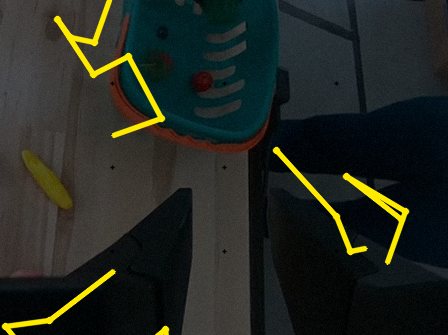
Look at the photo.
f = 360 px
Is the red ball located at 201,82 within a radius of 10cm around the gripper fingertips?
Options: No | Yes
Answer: No
